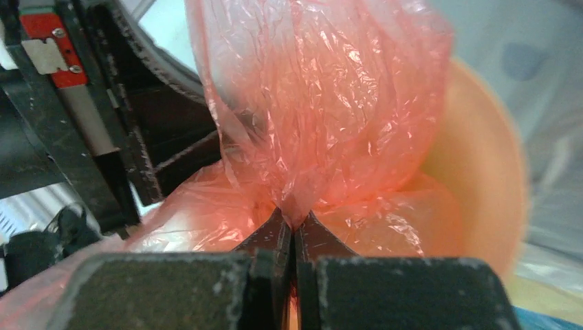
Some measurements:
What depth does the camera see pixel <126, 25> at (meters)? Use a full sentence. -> Pixel <126, 25> is at a depth of 0.094 meters.
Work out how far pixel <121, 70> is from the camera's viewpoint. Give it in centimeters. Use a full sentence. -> Pixel <121, 70> is at a depth of 10.4 centimeters.
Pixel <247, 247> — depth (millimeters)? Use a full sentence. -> Seen from the camera, pixel <247, 247> lies at a depth of 82 millimeters.
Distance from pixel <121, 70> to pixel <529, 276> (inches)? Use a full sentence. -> A straight line from pixel <529, 276> to pixel <121, 70> would be 13.2 inches long.
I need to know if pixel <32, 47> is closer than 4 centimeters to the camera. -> No
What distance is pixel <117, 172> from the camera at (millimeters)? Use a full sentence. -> The z-distance from the camera to pixel <117, 172> is 120 millimeters.
